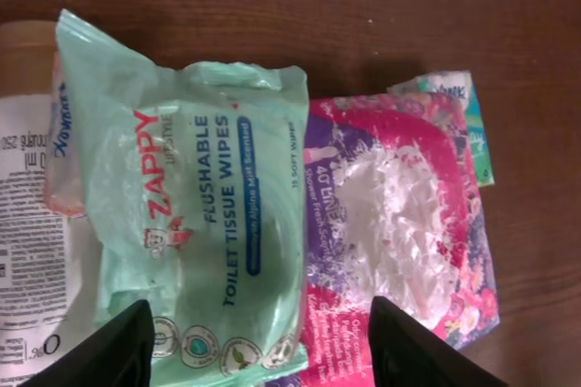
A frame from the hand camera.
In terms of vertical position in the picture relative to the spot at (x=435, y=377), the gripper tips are further up.
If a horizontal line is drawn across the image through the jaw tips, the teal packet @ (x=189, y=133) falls above it.
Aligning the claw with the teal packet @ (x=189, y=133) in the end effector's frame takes 2 cm to the left and 4 cm up.
